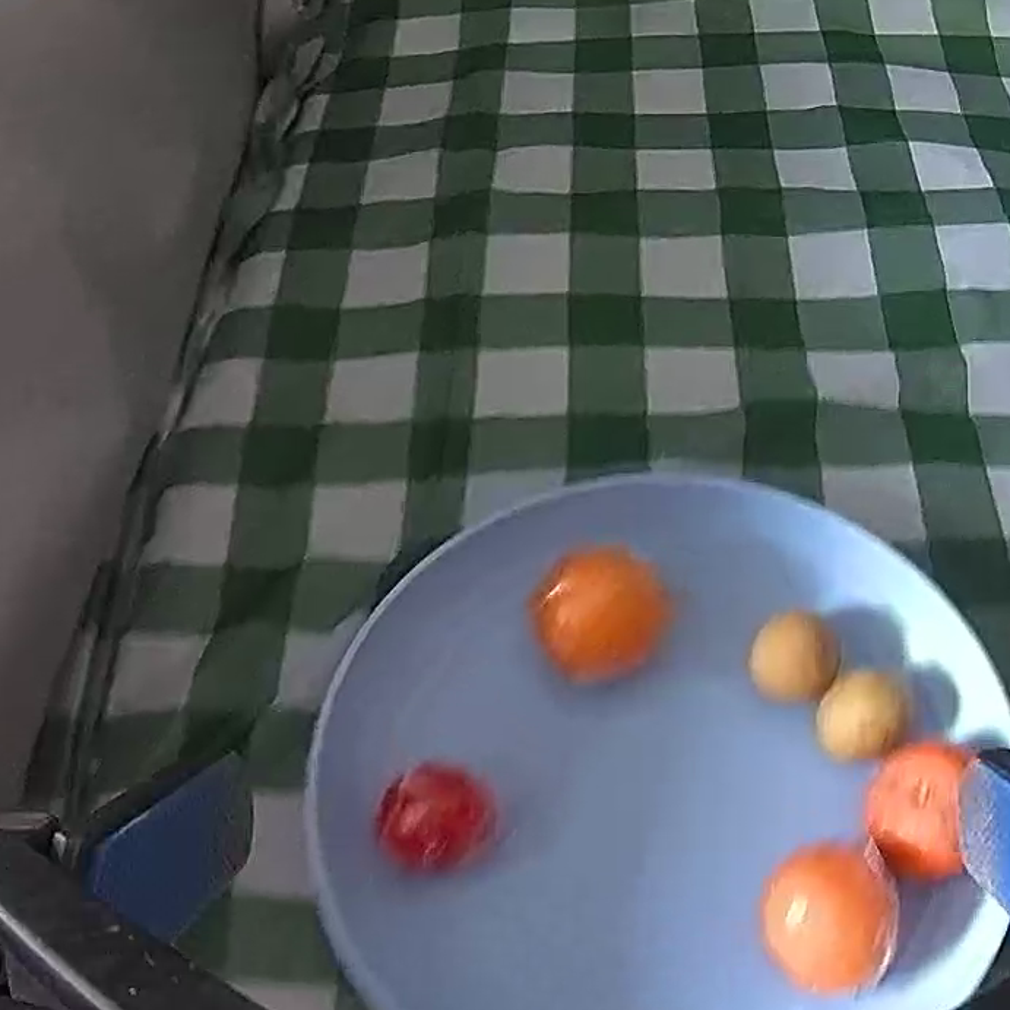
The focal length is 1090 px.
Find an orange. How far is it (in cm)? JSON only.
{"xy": [598, 611], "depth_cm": 30.3}
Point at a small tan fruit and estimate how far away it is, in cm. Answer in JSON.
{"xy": [866, 709], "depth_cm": 29.5}
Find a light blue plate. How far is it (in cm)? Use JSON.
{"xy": [655, 795], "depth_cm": 30.0}
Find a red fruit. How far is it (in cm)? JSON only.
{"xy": [436, 814], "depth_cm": 27.3}
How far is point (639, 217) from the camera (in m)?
0.434
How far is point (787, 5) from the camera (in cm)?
50.5
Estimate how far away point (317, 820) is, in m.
0.271
